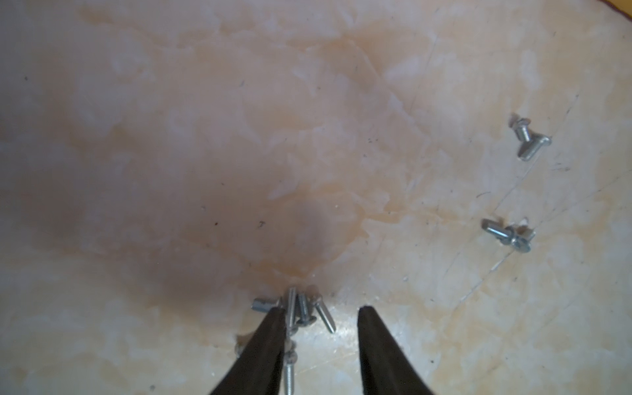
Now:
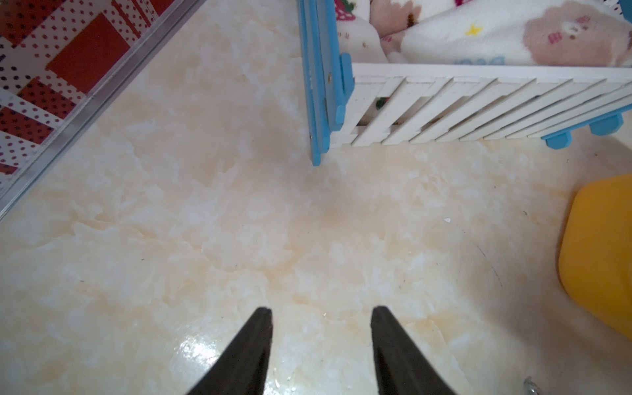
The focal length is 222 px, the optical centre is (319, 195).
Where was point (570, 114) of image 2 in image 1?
out of view
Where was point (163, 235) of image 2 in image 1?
out of view
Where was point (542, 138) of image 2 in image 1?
out of view
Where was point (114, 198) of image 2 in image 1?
out of view
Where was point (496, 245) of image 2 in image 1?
out of view
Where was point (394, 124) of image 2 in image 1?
out of view
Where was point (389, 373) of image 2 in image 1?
on the gripper
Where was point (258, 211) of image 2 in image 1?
out of view
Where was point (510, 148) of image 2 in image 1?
out of view
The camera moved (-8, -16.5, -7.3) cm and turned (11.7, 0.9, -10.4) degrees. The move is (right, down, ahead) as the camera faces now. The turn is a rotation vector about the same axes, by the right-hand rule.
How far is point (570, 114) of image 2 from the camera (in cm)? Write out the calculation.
In image 1: out of view, so can't triangulate
Depth ≈ 20.8 cm
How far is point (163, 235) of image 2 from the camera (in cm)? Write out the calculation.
In image 1: out of view, so can't triangulate
Depth ≈ 18.6 cm
